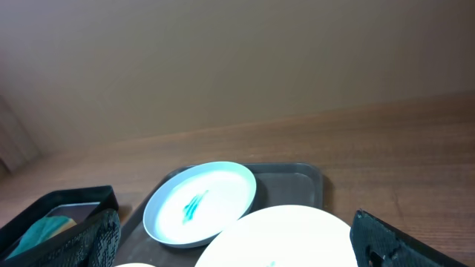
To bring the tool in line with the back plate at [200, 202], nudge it left.
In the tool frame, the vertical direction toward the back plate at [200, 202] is down.
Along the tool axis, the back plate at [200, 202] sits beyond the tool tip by 0.243 meters.
